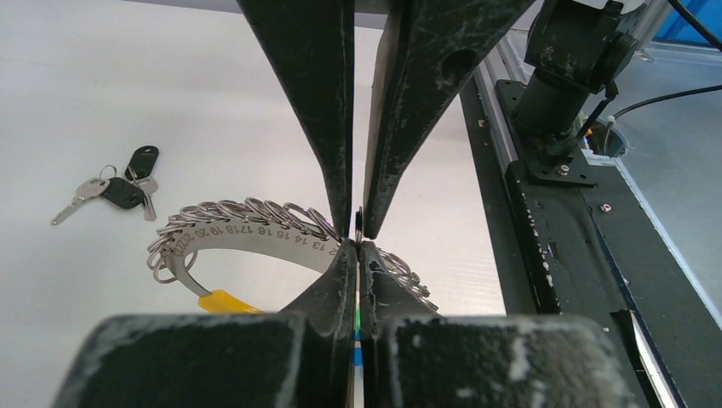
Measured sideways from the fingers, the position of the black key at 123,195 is 200mm to the left.
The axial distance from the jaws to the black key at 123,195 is 122mm.
